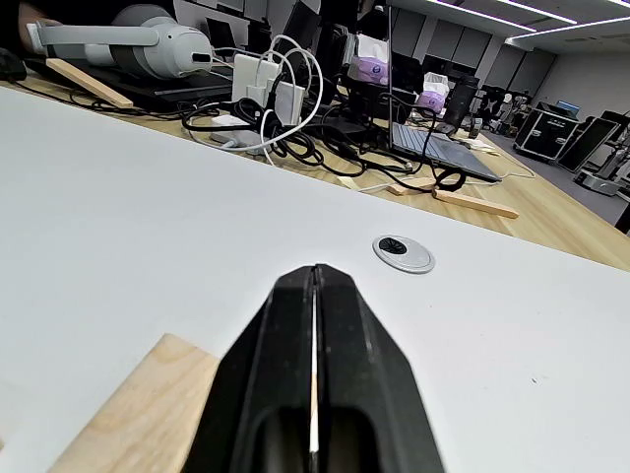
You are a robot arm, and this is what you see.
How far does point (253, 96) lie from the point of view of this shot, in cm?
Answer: 48.4 centimeters
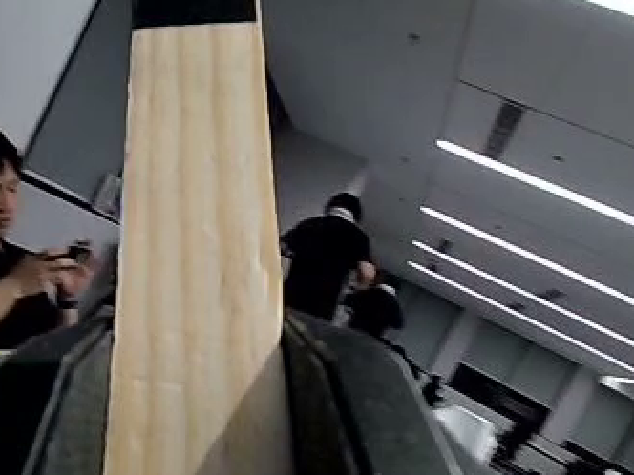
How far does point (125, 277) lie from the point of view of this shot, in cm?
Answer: 9.4 centimeters
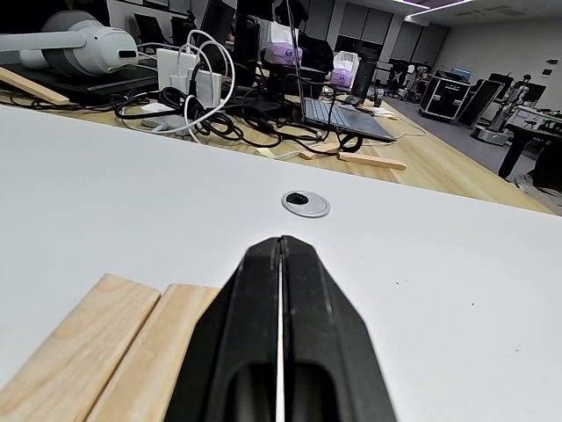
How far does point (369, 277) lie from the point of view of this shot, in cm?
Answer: 23.3 centimeters
